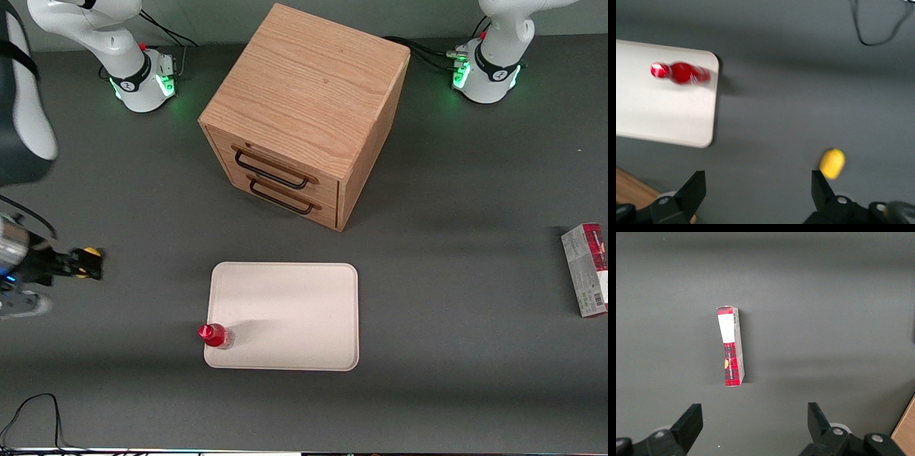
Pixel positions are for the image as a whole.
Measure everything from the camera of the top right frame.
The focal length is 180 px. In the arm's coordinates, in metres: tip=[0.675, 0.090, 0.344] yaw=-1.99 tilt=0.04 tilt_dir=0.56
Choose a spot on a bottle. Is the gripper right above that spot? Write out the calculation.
Bottle: at (681, 72)
Going straight down, the gripper lands at: (768, 117)
Offset right in the image ≈ -0.170 m
Offset up in the image ≈ 0.112 m
Image right, in the arm's axes = (cos(yaw), sin(yaw)) = (cos(-1.99), sin(-1.99)) = (-0.407, -0.913)
Image up, in the arm's axes = (-sin(yaw), cos(yaw)) = (0.913, -0.407)
Move = offset right × image right + offset up × image up = -0.170 × (-0.407, -0.913) + 0.112 × (0.913, -0.407) = (0.171, 0.110) m
Target = tip + move = (0.675, 0.090) + (0.171, 0.110) = (0.846, 0.200) m
Distance to move = √(0.171² + 0.110²) = 0.203 m
Lined up (within 0.02 m)? 0.203 ≥ 0.02, so no
